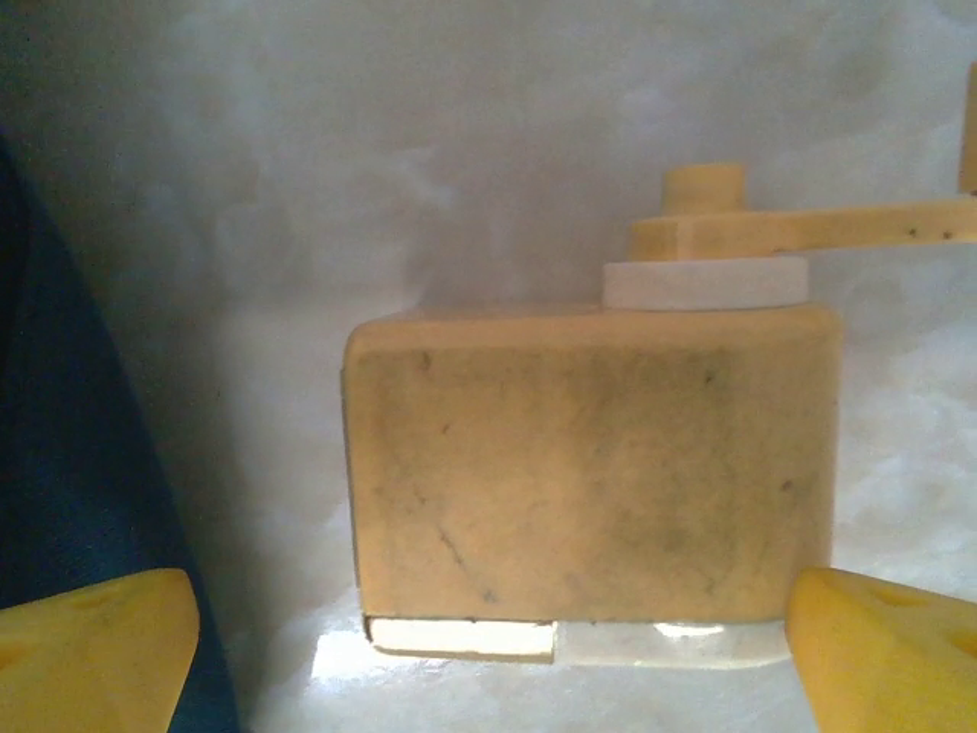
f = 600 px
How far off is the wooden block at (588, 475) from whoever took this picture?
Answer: Roughly 94mm from the viewpoint.
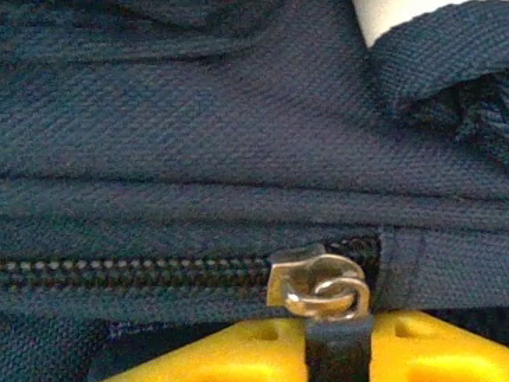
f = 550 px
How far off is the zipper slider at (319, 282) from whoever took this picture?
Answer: Roughly 76mm from the viewpoint.
